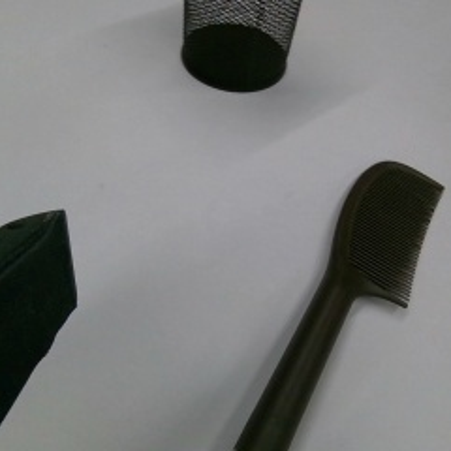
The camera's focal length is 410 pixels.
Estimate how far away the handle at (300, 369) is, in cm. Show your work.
Real size: about 1.8 cm
Edge pixels: (281, 359), (318, 378)
Apparent size = sqrt((318 - 281)^2 + (378 - 359)^2) = 42 px
Distance from the camera = focal length * real size / apparent size = 410 * 1.8 / 42 = 17.6 cm
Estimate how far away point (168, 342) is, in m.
0.191
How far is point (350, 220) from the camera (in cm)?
23.7
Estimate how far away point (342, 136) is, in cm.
28.9
